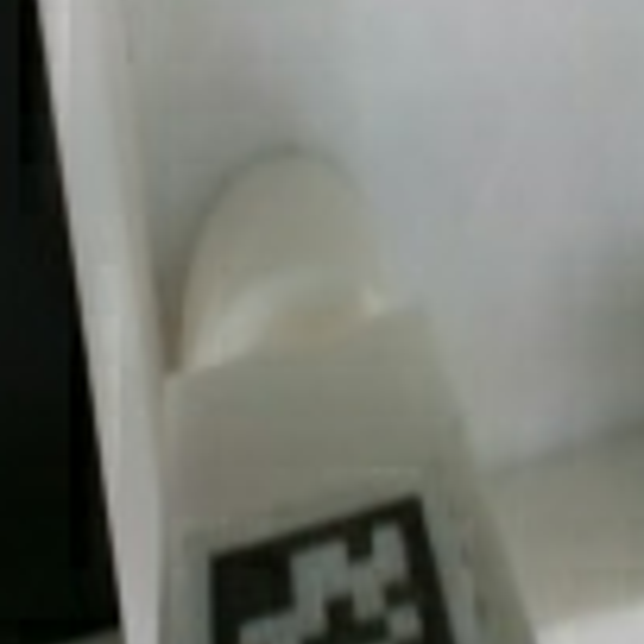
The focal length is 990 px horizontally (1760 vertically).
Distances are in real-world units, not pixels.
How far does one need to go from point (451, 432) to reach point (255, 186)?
0.170 ft

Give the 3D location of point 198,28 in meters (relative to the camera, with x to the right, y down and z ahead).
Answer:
(-0.018, -0.024, 0.142)

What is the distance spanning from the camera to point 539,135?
0.15 m

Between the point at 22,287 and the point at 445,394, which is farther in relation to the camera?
the point at 22,287

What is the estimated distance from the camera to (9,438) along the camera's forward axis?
153 mm

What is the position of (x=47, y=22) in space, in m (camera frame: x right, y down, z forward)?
(-0.031, -0.019, 0.113)

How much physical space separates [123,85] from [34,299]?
27mm

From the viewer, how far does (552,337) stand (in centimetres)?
16.0

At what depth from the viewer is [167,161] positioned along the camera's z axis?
14.6 centimetres

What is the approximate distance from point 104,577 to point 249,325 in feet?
0.16

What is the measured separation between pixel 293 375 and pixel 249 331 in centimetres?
1.6

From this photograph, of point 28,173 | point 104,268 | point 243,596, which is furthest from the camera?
point 28,173

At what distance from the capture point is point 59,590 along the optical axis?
160 mm

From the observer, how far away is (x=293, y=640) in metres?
0.09

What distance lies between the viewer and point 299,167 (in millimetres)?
146

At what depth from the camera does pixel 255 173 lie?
0.15 m

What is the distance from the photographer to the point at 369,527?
0.09 metres

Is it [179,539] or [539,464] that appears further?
[539,464]

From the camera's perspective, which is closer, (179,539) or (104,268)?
(179,539)

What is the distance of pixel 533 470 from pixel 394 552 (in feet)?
0.25

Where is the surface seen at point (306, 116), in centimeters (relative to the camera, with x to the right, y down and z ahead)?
(-0.2, -1.7, 14.7)

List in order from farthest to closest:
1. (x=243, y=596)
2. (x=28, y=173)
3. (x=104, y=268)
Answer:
(x=28, y=173) → (x=104, y=268) → (x=243, y=596)

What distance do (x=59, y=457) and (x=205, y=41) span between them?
0.04 m
